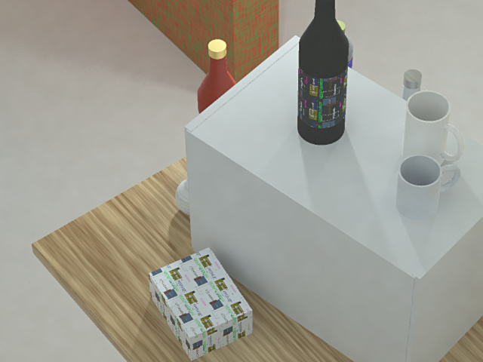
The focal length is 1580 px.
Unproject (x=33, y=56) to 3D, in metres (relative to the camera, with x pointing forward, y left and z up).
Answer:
(4.422, 0.580, 0.346)

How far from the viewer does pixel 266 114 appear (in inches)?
100.73

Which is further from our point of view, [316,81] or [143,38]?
[143,38]

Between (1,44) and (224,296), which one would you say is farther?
(1,44)

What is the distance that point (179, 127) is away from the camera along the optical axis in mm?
4237

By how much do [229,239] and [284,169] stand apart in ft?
0.750

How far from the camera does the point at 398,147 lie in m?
2.507

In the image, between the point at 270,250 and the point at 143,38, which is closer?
the point at 270,250

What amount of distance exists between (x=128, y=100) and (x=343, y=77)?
1.944 m

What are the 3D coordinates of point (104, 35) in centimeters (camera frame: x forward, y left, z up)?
(447.3, 38.7, 41.0)

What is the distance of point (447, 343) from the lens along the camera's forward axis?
2.598 m

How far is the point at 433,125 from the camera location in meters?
2.397

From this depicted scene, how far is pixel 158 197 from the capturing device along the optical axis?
2.854m

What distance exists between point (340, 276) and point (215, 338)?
262 millimetres

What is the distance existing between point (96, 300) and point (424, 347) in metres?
0.574

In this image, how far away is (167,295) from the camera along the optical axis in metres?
2.627

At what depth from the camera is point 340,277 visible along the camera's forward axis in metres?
2.481

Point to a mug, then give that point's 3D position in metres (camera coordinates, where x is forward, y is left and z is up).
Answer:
[429, 127], at (2.398, -0.285, 0.082)
